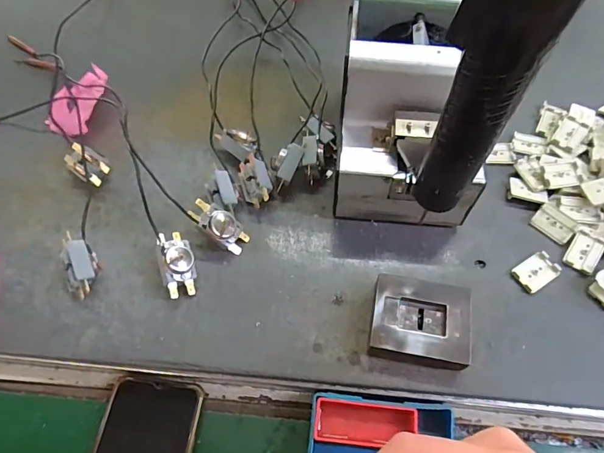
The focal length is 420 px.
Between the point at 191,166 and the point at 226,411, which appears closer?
the point at 226,411

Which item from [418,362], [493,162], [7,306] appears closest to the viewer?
[418,362]

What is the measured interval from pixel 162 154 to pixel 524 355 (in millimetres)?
405

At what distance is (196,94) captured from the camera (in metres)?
0.465

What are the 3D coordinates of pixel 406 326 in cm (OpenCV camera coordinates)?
(8.8, 8.4, 35.2)

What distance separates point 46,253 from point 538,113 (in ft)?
1.764

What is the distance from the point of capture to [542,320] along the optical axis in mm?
369

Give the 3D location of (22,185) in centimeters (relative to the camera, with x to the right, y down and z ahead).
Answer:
(-28.8, -4.2, 44.9)

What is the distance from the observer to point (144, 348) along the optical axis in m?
0.363

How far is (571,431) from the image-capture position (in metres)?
0.354

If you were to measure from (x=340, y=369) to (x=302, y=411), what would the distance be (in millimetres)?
55

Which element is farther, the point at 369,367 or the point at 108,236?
the point at 108,236

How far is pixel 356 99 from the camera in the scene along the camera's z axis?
0.376m

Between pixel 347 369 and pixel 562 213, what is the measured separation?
0.857 ft

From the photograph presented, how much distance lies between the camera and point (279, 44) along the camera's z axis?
52.3cm

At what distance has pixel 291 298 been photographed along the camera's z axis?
385 millimetres

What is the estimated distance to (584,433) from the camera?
1.156 ft

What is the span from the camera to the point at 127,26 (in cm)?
58.0

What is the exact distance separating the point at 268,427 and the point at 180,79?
363 mm

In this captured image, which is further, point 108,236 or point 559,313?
point 108,236

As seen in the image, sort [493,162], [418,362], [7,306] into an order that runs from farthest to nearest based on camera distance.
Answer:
[493,162], [7,306], [418,362]

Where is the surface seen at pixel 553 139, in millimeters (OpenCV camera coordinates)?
(273, -94, 448)

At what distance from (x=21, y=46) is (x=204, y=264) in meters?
0.395
